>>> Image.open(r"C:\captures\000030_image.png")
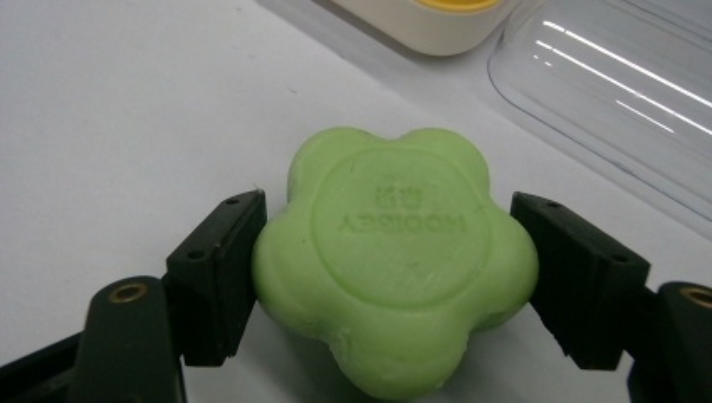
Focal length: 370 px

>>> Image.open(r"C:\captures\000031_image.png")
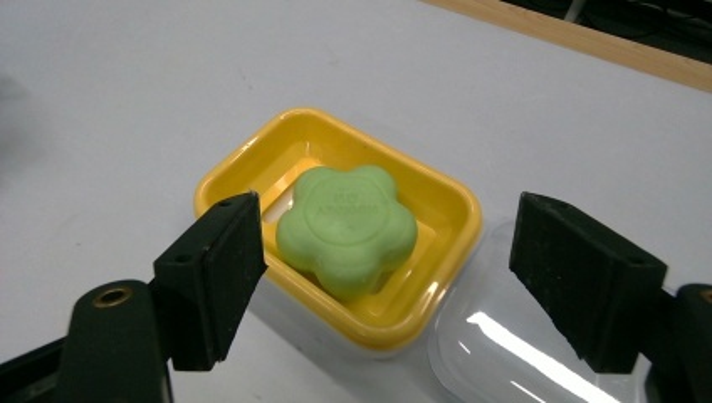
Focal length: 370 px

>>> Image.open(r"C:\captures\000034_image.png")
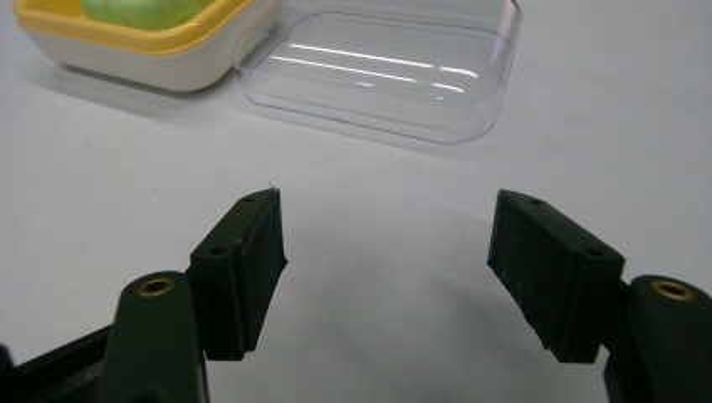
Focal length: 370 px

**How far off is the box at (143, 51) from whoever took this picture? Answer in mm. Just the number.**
170

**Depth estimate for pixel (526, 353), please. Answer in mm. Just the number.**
105

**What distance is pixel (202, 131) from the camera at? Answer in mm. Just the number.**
175

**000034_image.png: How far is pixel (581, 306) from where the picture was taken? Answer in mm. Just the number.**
67

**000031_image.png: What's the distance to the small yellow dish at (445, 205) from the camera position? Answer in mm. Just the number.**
191

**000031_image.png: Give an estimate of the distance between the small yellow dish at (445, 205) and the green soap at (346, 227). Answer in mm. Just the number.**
58

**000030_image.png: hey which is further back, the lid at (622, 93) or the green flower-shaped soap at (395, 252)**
lid

